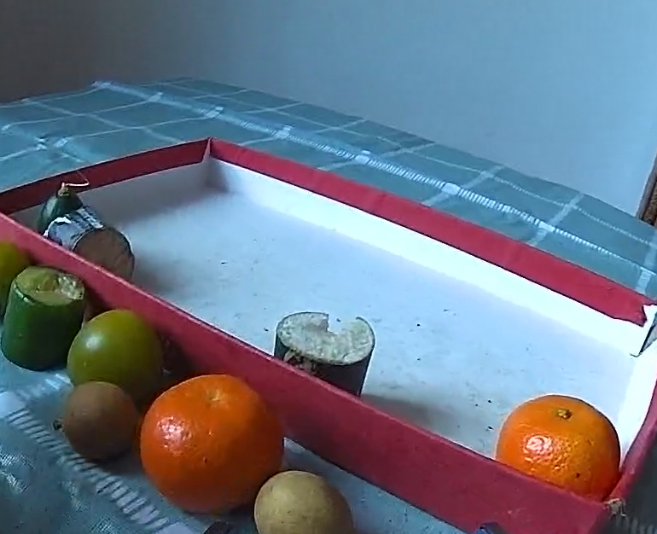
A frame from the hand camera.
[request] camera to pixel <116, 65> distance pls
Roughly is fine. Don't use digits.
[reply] One thousand forty-two millimetres
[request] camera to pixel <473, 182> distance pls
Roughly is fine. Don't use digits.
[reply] Five hundred eighty-nine millimetres
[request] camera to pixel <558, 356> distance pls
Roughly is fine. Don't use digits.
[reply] Two hundred ninety-nine millimetres
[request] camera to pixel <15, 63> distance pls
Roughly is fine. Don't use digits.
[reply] One thousand seventy-six millimetres
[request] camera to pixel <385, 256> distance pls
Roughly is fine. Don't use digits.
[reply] Three hundred seventy millimetres
